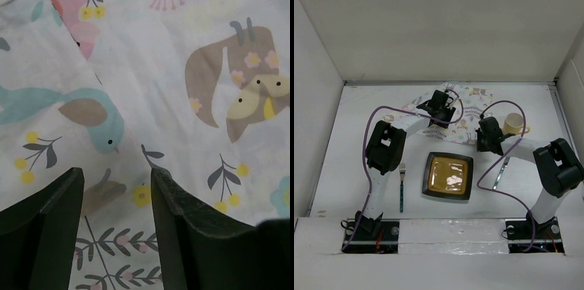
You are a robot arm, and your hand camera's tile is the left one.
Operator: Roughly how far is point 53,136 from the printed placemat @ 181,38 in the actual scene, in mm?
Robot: 88 mm
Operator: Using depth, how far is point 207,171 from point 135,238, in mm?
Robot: 59 mm
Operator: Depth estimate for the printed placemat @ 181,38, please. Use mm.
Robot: 150 mm
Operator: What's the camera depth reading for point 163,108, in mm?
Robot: 156 mm
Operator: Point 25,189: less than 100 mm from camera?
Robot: no
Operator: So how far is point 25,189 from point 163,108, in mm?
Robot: 93 mm
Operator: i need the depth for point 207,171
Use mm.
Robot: 164 mm
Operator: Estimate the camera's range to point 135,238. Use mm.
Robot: 169 mm
